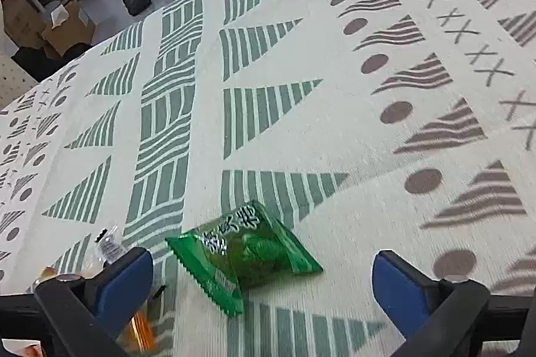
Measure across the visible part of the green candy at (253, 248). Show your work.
Actual size ~ 4.8 cm
Endpoints: (195, 279), (289, 231)
Size in the image = sqrt((289 - 195)**2 + (279 - 231)**2) = 106 px
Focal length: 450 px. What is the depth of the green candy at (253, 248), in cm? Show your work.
Depth = focal length * actual size / size in the image = 450 * 4.8 / 106 = 20.4 cm
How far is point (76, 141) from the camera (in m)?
0.399
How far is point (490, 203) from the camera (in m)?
0.171
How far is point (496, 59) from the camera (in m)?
0.218
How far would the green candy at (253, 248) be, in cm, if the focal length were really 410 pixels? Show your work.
Depth = focal length * actual size / size in the image = 410 * 4.8 / 106 = 18.6 cm
